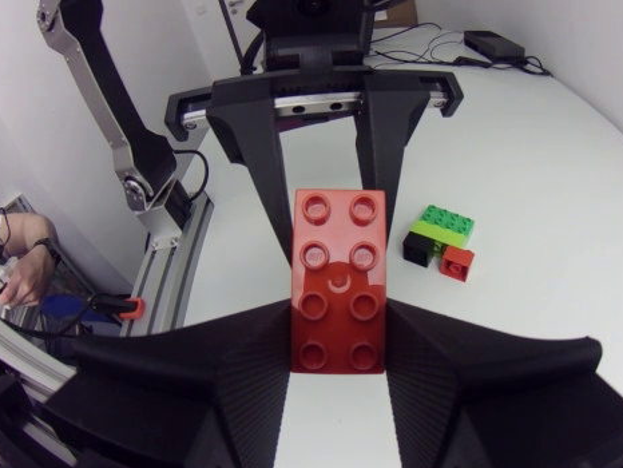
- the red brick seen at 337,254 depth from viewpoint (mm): 99
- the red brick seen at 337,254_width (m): 0.03
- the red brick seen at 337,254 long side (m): 0.06
